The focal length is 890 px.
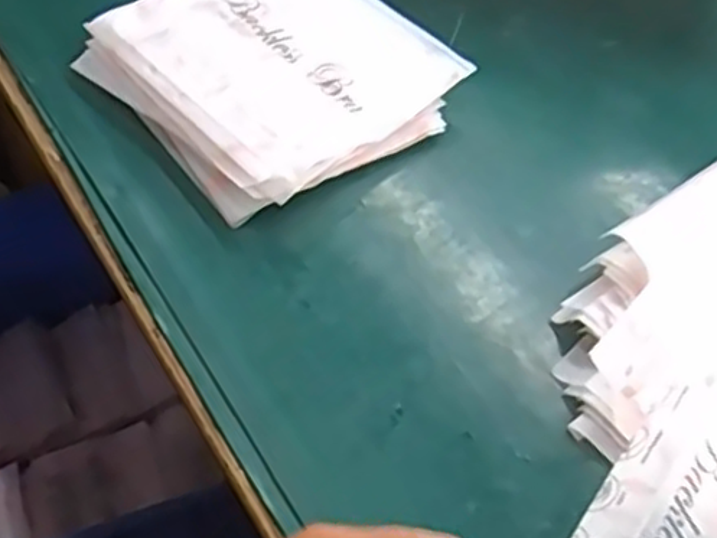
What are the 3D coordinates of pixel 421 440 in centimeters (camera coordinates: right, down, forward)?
(3.1, 8.5, 44.7)

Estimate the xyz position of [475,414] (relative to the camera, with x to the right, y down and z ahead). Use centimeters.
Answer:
(5.9, 7.4, 45.7)

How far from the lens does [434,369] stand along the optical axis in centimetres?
46.8

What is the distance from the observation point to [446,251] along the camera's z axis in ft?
1.694

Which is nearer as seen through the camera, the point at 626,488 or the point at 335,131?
the point at 626,488

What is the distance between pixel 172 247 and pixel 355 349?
0.123 meters

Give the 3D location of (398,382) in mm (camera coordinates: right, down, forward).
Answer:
(21, 58, 461)

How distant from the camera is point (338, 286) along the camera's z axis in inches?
19.61

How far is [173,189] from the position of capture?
0.532 meters

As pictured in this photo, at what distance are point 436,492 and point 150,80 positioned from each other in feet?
1.001

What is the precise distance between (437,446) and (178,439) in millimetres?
782

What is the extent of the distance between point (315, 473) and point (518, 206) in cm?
21.3

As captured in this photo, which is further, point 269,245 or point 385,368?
point 269,245

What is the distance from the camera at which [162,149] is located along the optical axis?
0.549m

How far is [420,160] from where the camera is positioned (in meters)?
0.564

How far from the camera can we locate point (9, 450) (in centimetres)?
118.7

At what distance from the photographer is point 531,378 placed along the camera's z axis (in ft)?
1.554

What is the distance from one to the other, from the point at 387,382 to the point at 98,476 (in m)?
0.804

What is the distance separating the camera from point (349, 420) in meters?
0.449

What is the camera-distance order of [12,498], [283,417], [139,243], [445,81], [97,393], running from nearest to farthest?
1. [283,417]
2. [139,243]
3. [445,81]
4. [12,498]
5. [97,393]

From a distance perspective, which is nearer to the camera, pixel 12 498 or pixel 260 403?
pixel 260 403

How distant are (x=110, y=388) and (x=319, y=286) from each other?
2.878 feet

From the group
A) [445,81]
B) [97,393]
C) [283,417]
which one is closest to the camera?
[283,417]
